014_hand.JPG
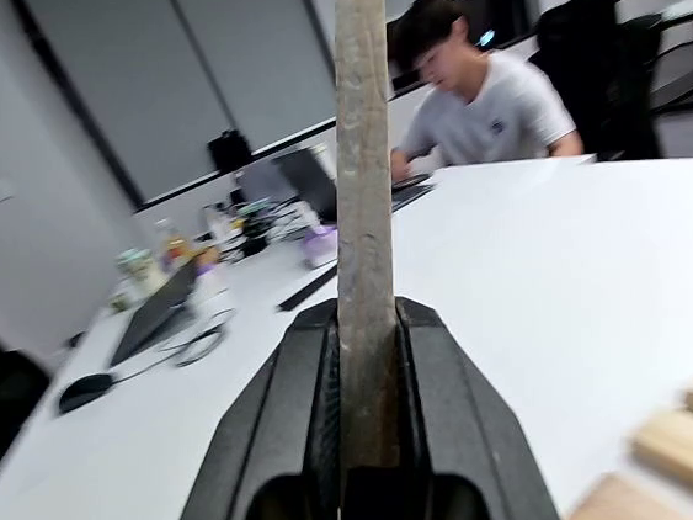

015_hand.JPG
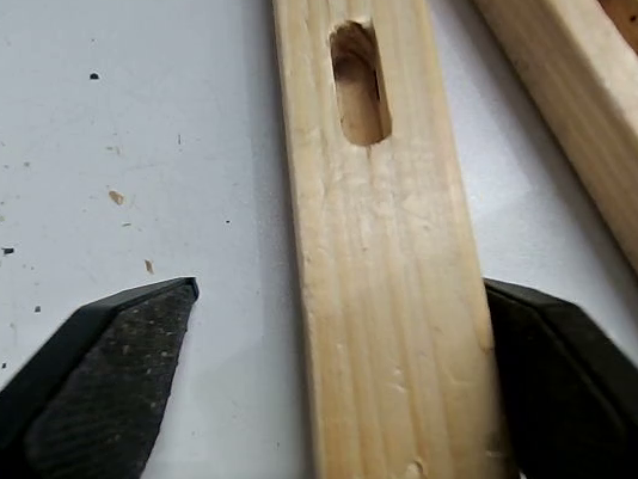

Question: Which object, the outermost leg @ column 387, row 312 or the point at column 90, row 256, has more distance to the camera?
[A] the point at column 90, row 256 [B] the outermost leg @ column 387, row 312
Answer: A

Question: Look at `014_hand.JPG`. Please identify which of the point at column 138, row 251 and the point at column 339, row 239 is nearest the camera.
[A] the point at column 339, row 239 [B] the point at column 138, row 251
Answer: A

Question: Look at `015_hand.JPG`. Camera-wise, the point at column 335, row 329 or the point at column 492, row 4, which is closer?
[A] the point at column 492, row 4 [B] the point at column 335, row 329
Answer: B

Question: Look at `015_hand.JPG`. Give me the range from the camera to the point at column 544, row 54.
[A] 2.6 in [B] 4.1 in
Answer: B

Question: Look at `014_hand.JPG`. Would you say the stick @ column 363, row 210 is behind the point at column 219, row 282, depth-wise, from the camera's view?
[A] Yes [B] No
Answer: B

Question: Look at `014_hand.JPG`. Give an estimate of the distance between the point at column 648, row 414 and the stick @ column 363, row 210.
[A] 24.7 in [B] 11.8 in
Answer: B

